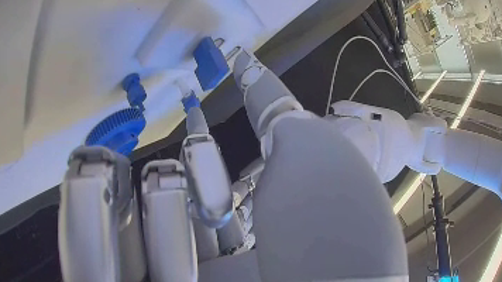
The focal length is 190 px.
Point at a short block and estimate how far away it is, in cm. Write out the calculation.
Pixel: (209, 62)
Opposite edges: (199, 44), (219, 85)
Apparent size = sqrt((219 - 199)^2 + (85 - 44)^2) = 46 px
Physical size ≈ 3.1 cm
Depth = focal length * physical size / apparent size = 190 * 3.1 / 46 = 12.8 cm
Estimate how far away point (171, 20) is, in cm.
9.4
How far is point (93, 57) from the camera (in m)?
0.076
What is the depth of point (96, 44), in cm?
7.2
